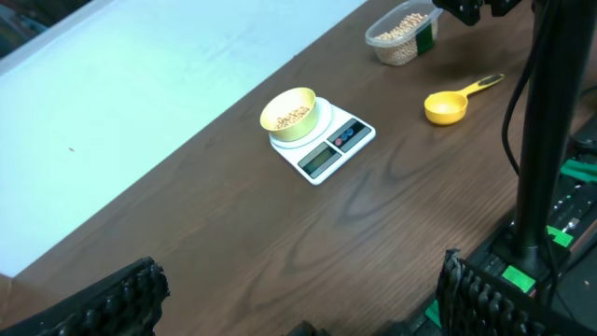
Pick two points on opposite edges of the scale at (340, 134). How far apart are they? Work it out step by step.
True span ~ 15.3 cm
Opposite edges: (290, 163), (349, 112)
Span in pixels = sqrt((349 - 290)**2 + (163 - 112)**2) = 78 px
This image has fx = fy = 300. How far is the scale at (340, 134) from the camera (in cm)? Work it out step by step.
Depth = focal length * true span / span in pixels = 300 * 15.3 / 78 = 58.8 cm
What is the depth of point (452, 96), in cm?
50.0
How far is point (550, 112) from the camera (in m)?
0.195
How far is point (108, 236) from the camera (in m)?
0.721
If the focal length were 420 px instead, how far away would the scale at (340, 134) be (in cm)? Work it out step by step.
Depth = focal length * true span / span in pixels = 420 * 15.3 / 78 = 82.4 cm
